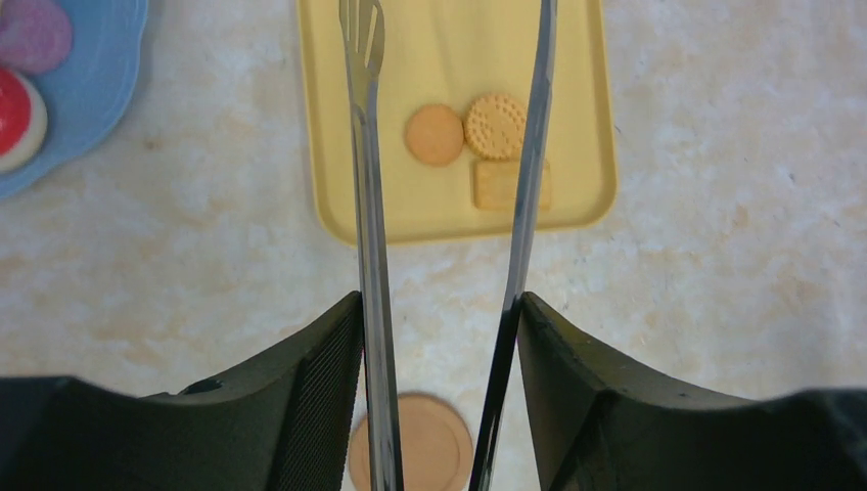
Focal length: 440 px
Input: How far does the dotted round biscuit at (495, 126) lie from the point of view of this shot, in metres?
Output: Its depth is about 0.317 metres.
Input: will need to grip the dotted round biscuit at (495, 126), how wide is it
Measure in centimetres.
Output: Something like 4.4 centimetres.
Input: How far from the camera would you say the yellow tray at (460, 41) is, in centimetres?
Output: 32.5 centimetres or so.
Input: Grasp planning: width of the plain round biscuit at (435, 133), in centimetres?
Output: I'd put it at 4.3 centimetres.
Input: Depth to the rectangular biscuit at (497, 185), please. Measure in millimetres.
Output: Looks like 319 millimetres.
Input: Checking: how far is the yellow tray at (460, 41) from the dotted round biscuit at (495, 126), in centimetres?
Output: Roughly 7.0 centimetres.
